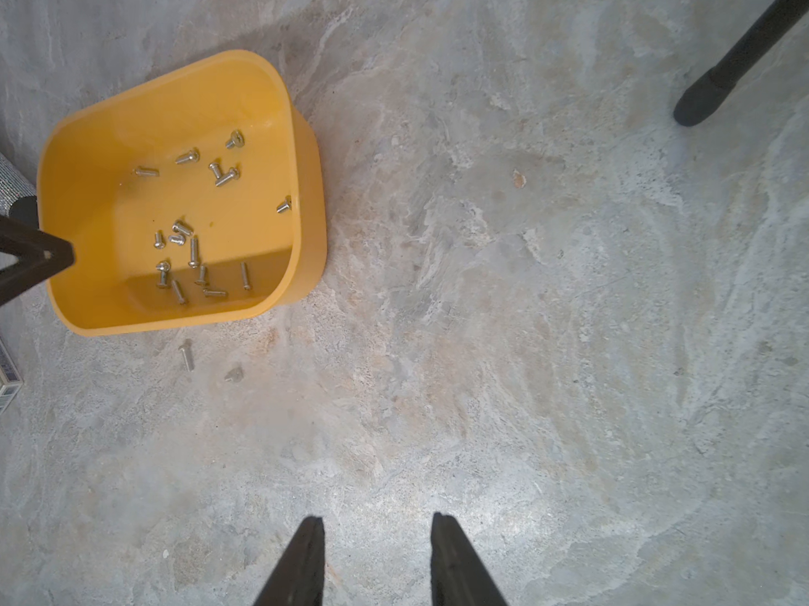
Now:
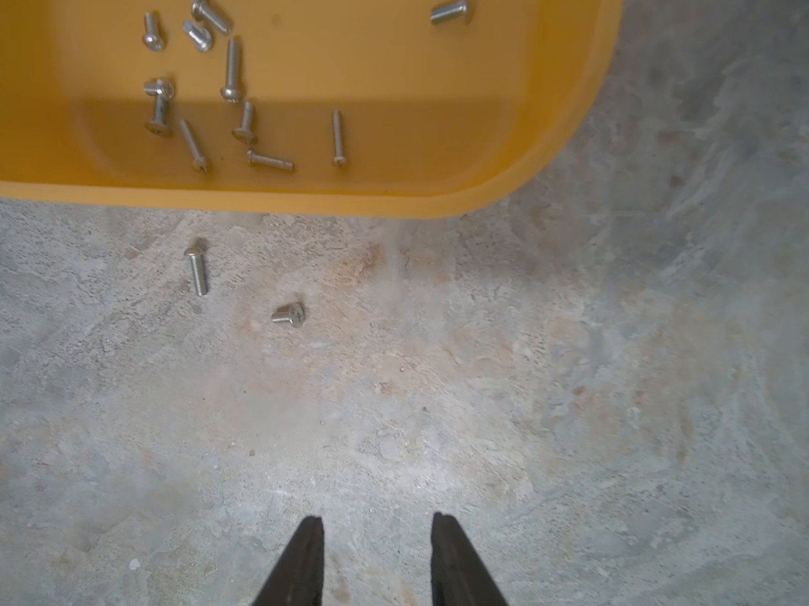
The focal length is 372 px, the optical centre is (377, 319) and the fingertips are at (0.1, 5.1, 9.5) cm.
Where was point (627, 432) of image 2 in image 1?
[428, 422]
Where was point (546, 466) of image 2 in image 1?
[387, 452]
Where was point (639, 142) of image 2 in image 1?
[393, 250]
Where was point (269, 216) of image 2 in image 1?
[219, 322]
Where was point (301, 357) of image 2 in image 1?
[243, 400]
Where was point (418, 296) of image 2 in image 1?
[299, 354]
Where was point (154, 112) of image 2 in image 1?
[161, 279]
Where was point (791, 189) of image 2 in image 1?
[477, 261]
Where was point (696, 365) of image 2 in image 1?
[456, 372]
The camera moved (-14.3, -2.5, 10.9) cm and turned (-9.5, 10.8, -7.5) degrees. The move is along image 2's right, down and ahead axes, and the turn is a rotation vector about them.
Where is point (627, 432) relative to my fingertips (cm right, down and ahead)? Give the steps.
In image 1: (428, 422)
Lens distortion: small
Corrected for the turn = (428, 422) rotated by (9.5, -10.8, 7.5) degrees = (348, 359)
Shift in x = 348 - 627 = -279 px
Pixels from centre = 348 - 377 = -29 px
Depth = (focal length * move right - pixels from centre * move ahead) / shift = (372 * (-14.3) - (-29) * 10.9) / (-279) = (-5319.6 - (-316.1)) / (-279) = -5003.5 / (-279) = 17.9 cm
Right of the camera ≈ 12.1 cm
Down from the camera ≈ 5.0 cm
Offset = (right, down, depth) - fingertips = (12.1, 5.0, 17.9) - (0.1, 5.1, 9.5) = (12.0, -0.1, 8.4) cm
Between the fingers? no
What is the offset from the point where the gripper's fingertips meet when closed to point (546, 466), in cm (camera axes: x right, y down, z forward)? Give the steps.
In image 1: (387, 452)
Lens distortion: small
Corrected for the turn = (387, 452) rotated by (9.5, -10.8, 7.5) degrees = (304, 383)
Shift in x = 304 - 546 = -242 px
Pixels from centre = 304 - 377 = -73 px
Depth = (focal length * move right - pixels from centre * move ahead) / shift = (372 * (-14.3) - (-73) * 10.9) / (-242) = (-5319.6 - (-795.7)) / (-242) = -4523.9 / (-242) = 18.7 cm
Right of the camera ≈ 8.5 cm
Down from the camera ≈ 6.9 cm
Offset = (right, down, depth) - fingertips = (8.5, 6.9, 18.7) - (0.1, 5.1, 9.5) = (8.4, 1.8, 9.2) cm
Between the fingers? no
